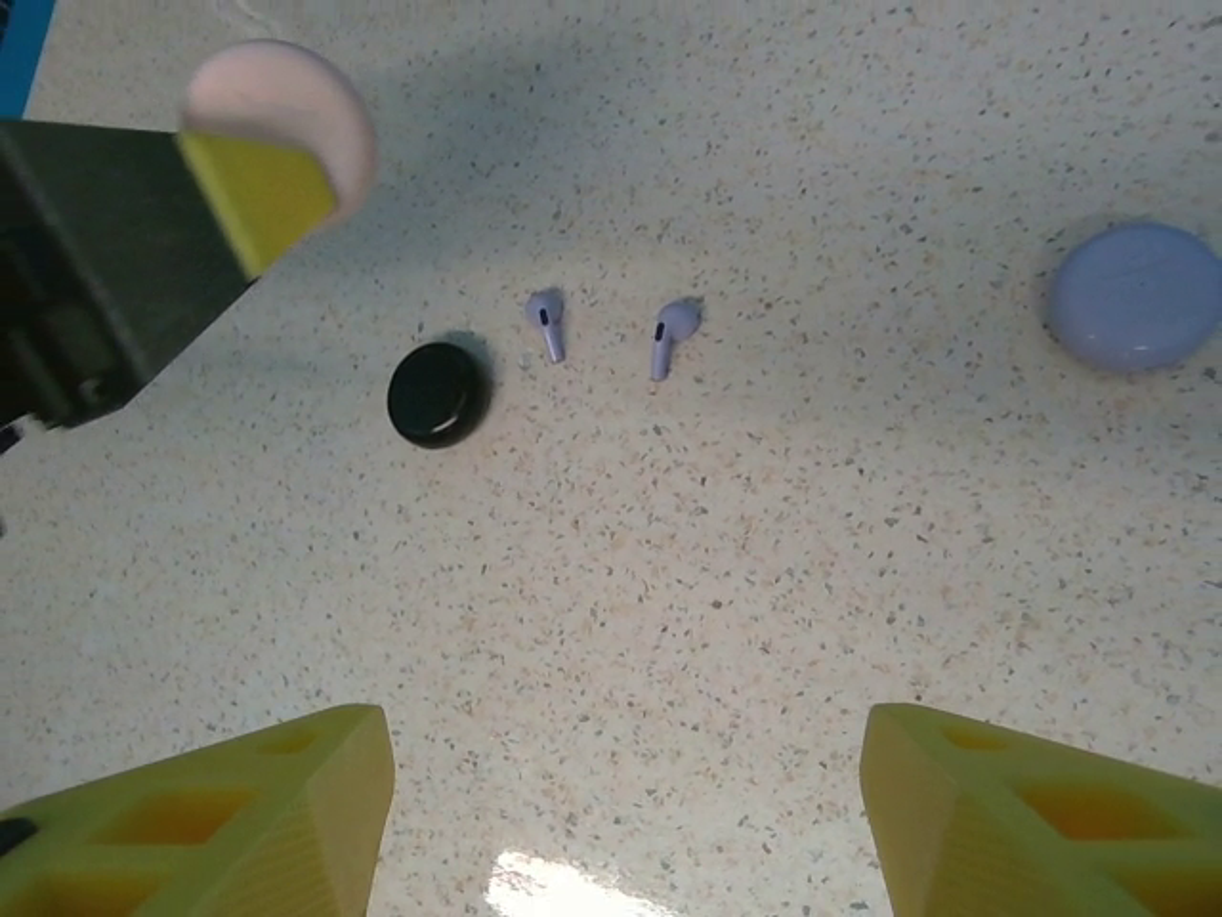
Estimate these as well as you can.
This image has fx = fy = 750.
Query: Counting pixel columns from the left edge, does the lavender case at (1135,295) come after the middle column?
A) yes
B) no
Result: A)
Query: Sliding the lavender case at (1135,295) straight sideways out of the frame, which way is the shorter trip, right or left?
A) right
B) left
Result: A)
